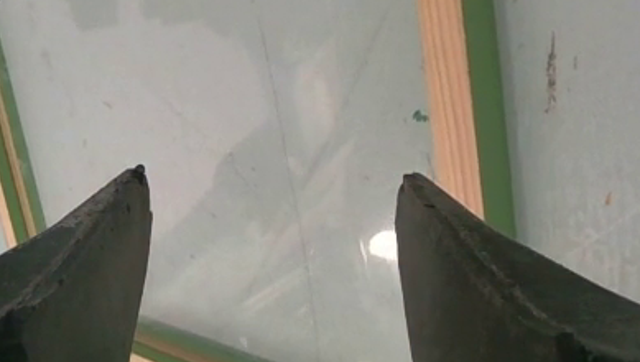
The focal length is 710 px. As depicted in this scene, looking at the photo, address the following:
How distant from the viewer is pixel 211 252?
13.68 inches

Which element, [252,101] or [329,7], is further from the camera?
[252,101]

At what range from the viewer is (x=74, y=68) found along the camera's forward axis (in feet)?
1.213

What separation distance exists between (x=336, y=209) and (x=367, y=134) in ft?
0.126

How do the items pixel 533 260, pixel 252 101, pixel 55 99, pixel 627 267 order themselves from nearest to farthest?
pixel 533 260 → pixel 627 267 → pixel 252 101 → pixel 55 99

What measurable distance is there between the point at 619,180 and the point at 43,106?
0.317 metres

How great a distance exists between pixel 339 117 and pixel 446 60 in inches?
2.27

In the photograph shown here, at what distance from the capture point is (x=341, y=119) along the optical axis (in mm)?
269

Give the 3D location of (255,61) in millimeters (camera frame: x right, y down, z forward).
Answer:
(-26, -49, 286)

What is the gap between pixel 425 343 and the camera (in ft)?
0.407

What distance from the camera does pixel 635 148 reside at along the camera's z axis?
206 millimetres

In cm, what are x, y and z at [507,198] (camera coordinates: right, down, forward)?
(6.0, 0.5, 23.5)

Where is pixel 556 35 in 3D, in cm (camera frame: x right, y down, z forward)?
(6.9, -4.3, 20.8)

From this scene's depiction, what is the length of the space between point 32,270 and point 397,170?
183mm

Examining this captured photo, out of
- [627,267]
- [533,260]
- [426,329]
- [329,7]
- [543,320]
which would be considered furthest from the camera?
[329,7]

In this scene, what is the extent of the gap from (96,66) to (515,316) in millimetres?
318

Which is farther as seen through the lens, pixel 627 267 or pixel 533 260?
pixel 627 267

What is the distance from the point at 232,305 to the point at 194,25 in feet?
0.450

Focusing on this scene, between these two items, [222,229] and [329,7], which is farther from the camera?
[222,229]

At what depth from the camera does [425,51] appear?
9.08 inches

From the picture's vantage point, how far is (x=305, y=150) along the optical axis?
11.25 inches

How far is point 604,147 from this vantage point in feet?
0.694

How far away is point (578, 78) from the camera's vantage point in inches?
8.20
